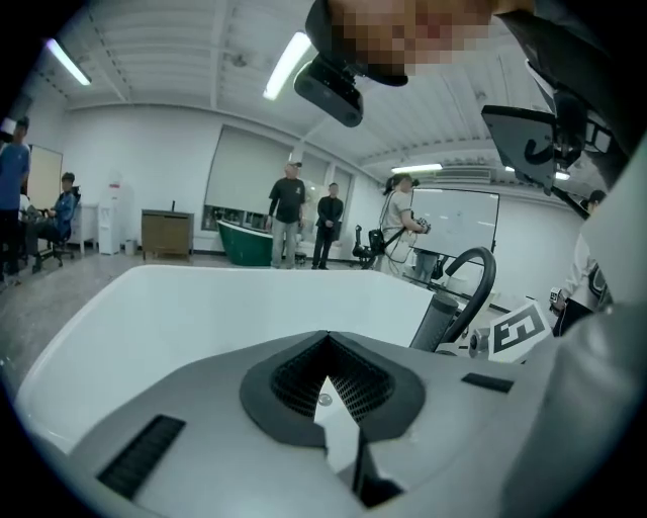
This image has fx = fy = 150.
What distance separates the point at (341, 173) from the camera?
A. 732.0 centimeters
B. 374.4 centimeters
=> B. 374.4 centimeters
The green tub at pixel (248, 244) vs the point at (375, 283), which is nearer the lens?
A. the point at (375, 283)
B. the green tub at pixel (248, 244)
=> A. the point at (375, 283)
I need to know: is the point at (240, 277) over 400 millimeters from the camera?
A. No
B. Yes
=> B. Yes
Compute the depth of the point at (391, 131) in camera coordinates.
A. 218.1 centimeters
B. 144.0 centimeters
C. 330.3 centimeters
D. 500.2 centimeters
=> A. 218.1 centimeters
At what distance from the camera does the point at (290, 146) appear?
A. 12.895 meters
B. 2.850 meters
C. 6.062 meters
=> B. 2.850 meters
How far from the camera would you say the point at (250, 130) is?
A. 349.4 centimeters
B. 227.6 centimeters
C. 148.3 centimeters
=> B. 227.6 centimeters
